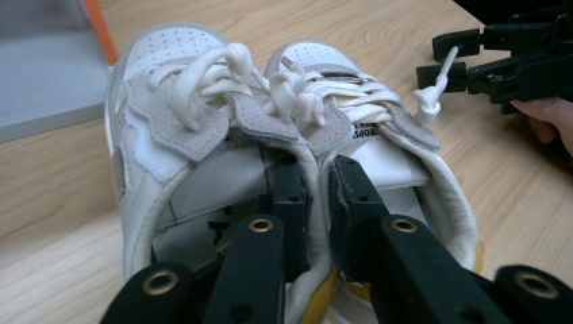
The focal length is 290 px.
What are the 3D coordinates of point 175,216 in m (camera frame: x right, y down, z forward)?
(-0.033, 0.016, 0.086)

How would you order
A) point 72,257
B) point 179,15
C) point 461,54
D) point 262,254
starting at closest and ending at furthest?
1. point 262,254
2. point 72,257
3. point 179,15
4. point 461,54

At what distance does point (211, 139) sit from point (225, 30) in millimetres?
204

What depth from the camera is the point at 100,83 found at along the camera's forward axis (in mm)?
191

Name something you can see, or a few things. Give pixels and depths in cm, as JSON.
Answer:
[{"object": "shoes", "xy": [270, 149], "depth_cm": 9.7}]

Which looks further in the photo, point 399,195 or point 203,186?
point 399,195

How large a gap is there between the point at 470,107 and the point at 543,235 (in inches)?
4.85

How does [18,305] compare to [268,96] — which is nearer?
[268,96]

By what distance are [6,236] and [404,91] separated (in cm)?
29.5

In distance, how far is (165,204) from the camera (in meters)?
0.082

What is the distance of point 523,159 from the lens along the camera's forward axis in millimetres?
258

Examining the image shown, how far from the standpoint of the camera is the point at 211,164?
0.298 feet

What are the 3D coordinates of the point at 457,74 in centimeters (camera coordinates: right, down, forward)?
(14.2, -7.3, 24.2)

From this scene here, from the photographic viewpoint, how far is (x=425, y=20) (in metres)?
0.335

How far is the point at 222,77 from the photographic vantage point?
9.7 cm

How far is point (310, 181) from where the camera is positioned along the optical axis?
0.094 m

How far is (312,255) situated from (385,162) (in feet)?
0.145

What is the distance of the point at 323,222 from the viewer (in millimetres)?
94
